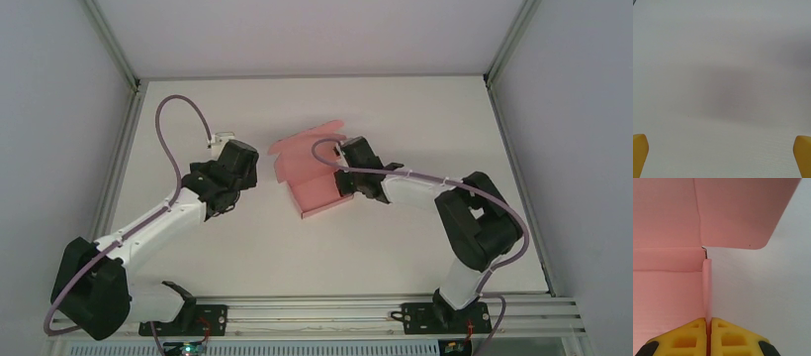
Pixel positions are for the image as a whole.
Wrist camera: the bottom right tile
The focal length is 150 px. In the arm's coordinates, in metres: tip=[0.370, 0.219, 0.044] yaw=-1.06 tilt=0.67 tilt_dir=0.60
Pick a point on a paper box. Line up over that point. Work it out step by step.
Paper box: at (643, 294)
Spot straight below the gripper: (711, 318)
Offset right in the picture ≈ -0.062 m
Offset up in the picture ≈ 0.020 m
Picture right, in the arm's axes = (cos(yaw), sin(yaw)) = (cos(-1.06), sin(-1.06)) = (0.489, -0.872)
Picture up, in the arm's axes = (-sin(yaw), cos(yaw)) = (0.872, 0.489)
Move = offset right × picture right + offset up × picture up = -0.062 × (0.489, -0.872) + 0.020 × (0.872, 0.489) = (-0.013, 0.064) m
Target = tip + move = (0.370, 0.219) + (-0.013, 0.064) = (0.357, 0.283) m
Distance to move = √((-0.013)² + 0.064²) = 0.065 m
Lined up before moving (within 0.02 m)? 0.065 ≥ 0.02, so no
